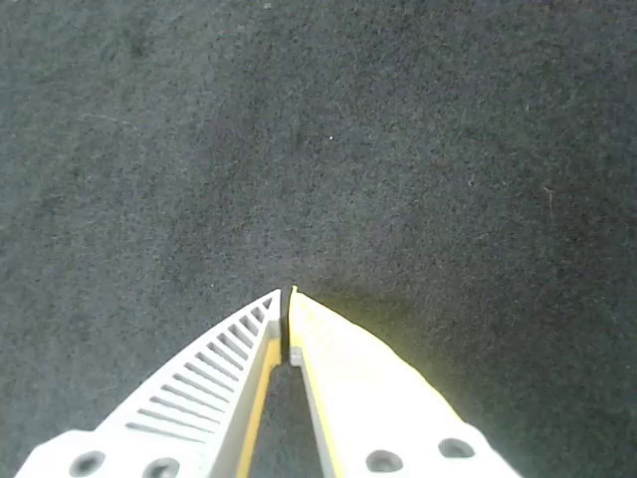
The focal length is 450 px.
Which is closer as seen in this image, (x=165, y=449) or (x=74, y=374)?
(x=165, y=449)

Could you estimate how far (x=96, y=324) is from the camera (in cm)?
13.3

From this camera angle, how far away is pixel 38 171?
140mm

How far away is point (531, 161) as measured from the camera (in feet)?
0.45

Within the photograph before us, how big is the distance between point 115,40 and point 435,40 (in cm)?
10.1

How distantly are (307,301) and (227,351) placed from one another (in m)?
0.03

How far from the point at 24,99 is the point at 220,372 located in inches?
4.42

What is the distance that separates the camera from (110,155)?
0.458ft

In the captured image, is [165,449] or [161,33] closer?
[165,449]

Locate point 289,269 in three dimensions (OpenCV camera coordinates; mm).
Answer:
(-5, 11, 134)

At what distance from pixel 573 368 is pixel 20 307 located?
162 millimetres

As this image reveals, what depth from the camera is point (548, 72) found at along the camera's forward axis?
141 millimetres

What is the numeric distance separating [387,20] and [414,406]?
11.7 centimetres

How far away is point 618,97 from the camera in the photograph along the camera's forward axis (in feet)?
0.46

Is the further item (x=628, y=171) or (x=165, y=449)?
(x=628, y=171)

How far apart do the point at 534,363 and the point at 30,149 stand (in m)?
0.16

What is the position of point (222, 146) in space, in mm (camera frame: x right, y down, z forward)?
(-26, -26, 139)

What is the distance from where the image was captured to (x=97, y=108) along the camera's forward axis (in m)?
0.14

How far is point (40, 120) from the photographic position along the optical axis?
0.466ft

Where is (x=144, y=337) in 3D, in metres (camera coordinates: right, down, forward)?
(-0.047, 0.030, 0.132)

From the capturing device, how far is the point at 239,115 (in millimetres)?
140
